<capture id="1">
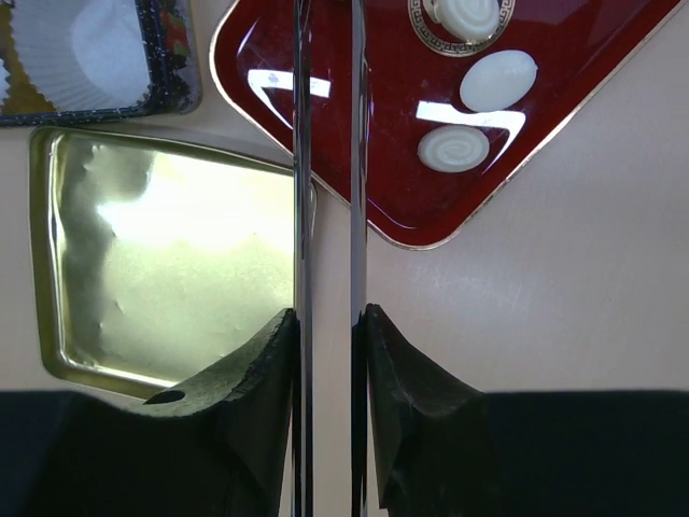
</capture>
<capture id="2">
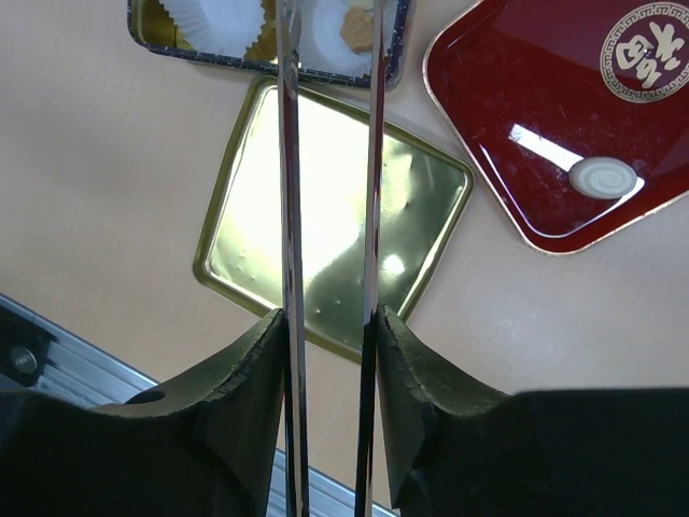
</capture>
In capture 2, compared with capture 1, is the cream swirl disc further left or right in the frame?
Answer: right
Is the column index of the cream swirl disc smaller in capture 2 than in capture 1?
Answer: no
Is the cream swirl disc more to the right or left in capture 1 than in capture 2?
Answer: left
